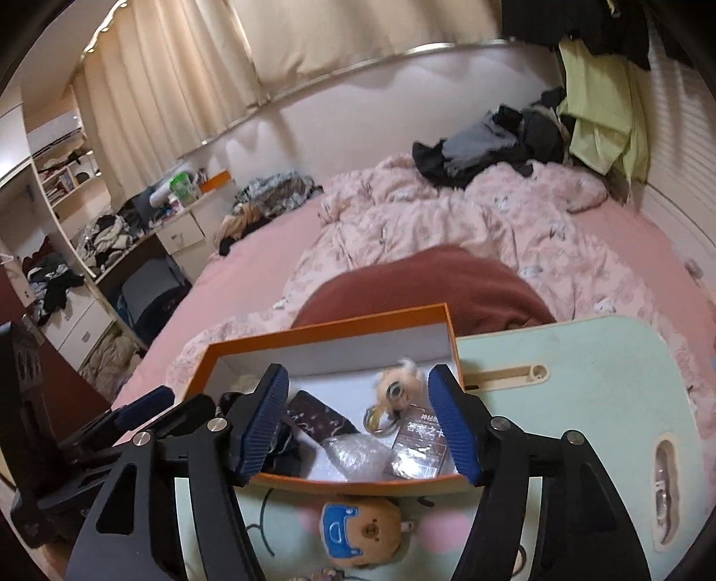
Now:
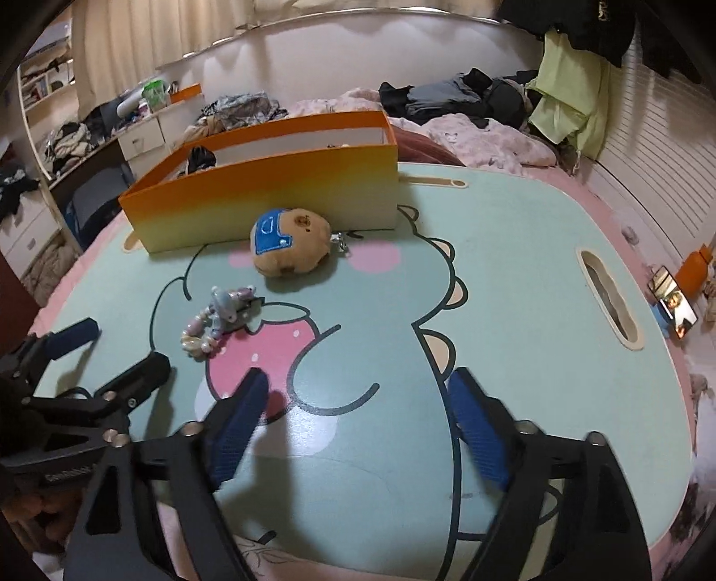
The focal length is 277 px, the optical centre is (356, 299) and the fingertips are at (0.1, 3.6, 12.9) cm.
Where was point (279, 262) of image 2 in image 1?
[354, 563]
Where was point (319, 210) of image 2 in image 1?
[386, 495]
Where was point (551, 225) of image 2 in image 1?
[633, 406]
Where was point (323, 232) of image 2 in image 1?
[393, 531]
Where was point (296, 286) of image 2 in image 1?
[371, 567]
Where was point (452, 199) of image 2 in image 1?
[534, 407]
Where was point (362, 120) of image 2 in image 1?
[421, 316]
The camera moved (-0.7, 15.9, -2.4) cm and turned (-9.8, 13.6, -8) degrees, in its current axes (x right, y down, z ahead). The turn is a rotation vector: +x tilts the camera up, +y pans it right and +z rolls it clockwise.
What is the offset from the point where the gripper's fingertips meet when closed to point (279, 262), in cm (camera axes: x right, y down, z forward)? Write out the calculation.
Match in image 1: (354, 563)
Lens distortion: too large to triangulate
Depth by eye ≈ 15.2 cm
Right of the camera ≈ -4.3 cm
Down from the camera ≈ -2.2 cm
From the fingertips = (right, down, depth) − fingertips = (-4.3, -2.2, 15.2) − (0.1, 3.6, 12.9) = (-4.4, -5.8, 2.3) cm
Between the fingers? no
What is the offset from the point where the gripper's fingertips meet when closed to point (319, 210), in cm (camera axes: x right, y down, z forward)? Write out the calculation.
Match in image 1: (386, 495)
Lens distortion: too large to triangulate
Depth by eye ≈ 18.2 cm
Right of the camera ≈ -2.5 cm
Down from the camera ≈ -6.2 cm
From the fingertips = (right, down, depth) − fingertips = (-2.5, -6.2, 18.2) − (0.1, 3.6, 12.9) = (-2.6, -9.8, 5.3) cm
Between the fingers? no
